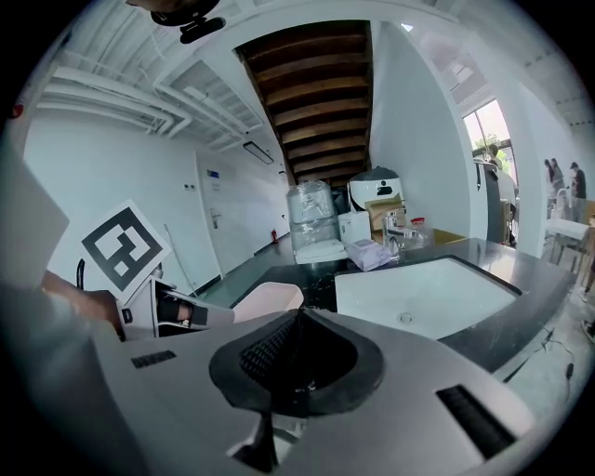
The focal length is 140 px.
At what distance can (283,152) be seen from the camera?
1907 mm

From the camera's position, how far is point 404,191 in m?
1.235

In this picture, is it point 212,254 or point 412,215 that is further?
point 212,254

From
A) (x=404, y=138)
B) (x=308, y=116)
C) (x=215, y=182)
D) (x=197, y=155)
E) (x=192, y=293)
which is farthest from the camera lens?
(x=215, y=182)

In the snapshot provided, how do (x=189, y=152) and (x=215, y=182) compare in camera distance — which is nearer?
(x=189, y=152)

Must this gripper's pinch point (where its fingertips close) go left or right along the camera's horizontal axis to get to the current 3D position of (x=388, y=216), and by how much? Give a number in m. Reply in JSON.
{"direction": "right", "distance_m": 0.312}

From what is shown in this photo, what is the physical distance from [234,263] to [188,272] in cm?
96.1

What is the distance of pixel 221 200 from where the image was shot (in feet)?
7.540

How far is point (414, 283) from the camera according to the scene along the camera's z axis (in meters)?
0.324

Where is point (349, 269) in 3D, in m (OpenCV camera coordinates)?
(0.168, 0.100, 0.466)

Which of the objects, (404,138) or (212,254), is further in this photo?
(212,254)

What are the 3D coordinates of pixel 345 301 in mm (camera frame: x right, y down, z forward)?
(105, 144, 305)

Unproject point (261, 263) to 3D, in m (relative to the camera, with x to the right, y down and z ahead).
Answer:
(-0.741, 0.447, 2.609)

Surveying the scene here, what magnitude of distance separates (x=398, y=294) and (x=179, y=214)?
2.243 meters

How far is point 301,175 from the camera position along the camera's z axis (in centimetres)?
241.1

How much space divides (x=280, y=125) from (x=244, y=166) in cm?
192.2

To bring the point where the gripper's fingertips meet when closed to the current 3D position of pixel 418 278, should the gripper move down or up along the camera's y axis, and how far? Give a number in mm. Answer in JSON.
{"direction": "down", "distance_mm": 59}

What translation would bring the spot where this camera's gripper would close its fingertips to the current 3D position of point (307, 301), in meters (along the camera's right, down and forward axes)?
(0.023, 0.098, 0.221)

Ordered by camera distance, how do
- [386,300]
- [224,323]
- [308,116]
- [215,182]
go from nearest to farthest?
[224,323], [386,300], [308,116], [215,182]

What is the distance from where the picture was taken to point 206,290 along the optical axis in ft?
5.739

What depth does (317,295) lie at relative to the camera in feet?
1.148

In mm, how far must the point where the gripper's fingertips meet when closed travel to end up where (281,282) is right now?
366

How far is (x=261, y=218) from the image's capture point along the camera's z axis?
3648 millimetres

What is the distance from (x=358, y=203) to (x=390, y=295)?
125.8cm

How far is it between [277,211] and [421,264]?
4.597 metres

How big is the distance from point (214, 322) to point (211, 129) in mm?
2872

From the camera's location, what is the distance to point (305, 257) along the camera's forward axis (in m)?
1.166
